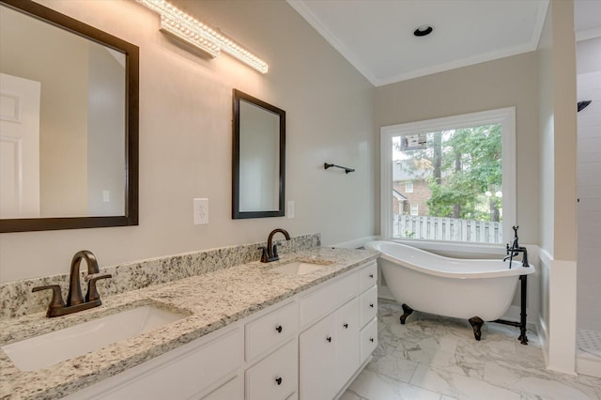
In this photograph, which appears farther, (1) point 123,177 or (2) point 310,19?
(2) point 310,19

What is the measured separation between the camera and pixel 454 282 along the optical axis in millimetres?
2574

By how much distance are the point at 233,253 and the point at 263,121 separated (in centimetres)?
86

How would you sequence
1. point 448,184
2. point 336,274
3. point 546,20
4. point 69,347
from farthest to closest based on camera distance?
1. point 448,184
2. point 546,20
3. point 336,274
4. point 69,347

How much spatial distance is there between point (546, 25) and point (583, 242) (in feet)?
6.17

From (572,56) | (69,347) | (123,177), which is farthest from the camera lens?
(572,56)

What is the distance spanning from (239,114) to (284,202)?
0.68 meters

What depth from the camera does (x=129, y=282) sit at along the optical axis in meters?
1.15

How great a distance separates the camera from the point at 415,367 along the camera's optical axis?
210 centimetres

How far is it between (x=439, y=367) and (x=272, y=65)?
2424 mm

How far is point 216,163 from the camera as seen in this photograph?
157cm

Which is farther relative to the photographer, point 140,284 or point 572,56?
point 572,56

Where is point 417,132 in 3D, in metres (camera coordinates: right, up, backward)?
(1.40, 0.80, -3.51)

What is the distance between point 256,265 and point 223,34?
4.15 ft

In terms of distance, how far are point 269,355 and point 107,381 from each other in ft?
1.93

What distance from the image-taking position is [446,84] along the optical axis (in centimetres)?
329

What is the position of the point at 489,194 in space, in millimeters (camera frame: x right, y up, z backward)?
(2011, 55, -3121)

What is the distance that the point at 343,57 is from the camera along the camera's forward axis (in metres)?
2.93

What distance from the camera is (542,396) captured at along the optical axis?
1.79 metres

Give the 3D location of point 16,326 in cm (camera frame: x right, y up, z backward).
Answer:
(-79, -35, -82)

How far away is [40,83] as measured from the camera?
97 cm

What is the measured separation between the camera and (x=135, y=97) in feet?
3.95

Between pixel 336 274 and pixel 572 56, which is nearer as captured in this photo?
pixel 336 274
